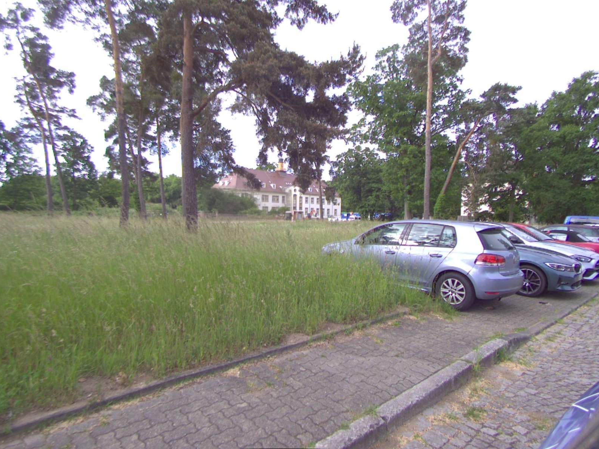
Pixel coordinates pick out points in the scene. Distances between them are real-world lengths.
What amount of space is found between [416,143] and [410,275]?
2207 inches

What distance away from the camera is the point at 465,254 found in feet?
20.6

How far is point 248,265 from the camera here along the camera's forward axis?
4896 millimetres

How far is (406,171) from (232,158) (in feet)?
148

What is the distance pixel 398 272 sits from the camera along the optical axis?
6888 mm

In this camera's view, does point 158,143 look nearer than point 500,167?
Yes

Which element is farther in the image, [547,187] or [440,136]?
[547,187]

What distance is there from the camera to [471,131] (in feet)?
169

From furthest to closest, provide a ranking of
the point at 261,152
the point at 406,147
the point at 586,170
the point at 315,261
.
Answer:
the point at 586,170 → the point at 406,147 → the point at 261,152 → the point at 315,261

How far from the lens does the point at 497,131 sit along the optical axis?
162 ft

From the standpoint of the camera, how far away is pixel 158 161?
149 feet

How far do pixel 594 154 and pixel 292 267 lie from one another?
73281 millimetres

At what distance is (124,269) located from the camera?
3639 mm

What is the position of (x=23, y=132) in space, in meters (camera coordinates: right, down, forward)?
(-33.42, -10.76, 43.63)

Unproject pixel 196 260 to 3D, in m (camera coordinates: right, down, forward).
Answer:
(-1.26, 0.42, 4.48)

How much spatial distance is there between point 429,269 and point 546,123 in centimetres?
6426

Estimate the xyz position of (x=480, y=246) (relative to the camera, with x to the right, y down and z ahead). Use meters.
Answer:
(2.97, 0.34, 6.22)

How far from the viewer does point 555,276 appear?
760 centimetres

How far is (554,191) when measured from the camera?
57747 mm

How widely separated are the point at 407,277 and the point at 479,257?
1.16 m

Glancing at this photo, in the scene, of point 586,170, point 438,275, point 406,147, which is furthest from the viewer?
point 586,170

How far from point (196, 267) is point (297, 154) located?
765 cm

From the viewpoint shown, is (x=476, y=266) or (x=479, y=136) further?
(x=479, y=136)
